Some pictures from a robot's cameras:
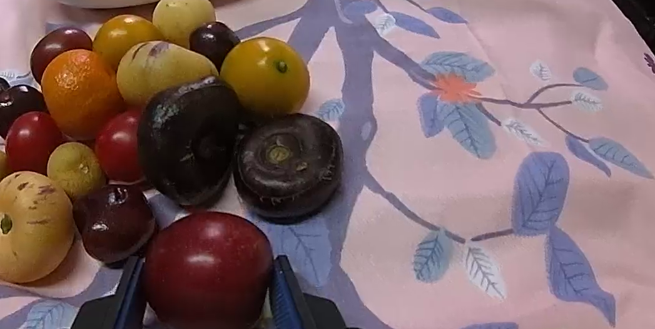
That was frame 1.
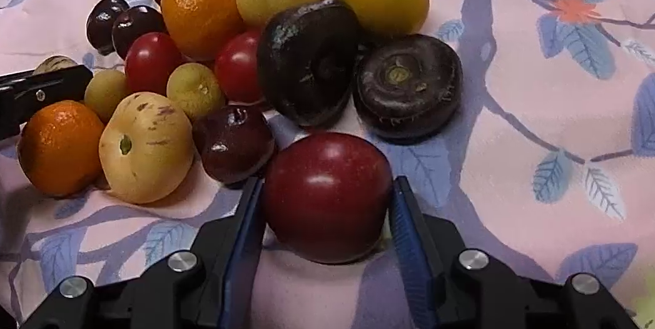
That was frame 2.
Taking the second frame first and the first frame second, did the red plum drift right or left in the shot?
left
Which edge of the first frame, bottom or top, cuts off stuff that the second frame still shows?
bottom
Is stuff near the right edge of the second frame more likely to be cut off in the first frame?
no
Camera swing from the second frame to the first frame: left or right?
right
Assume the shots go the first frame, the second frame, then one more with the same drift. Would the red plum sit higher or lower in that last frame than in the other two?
higher
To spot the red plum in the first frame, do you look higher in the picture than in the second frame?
no
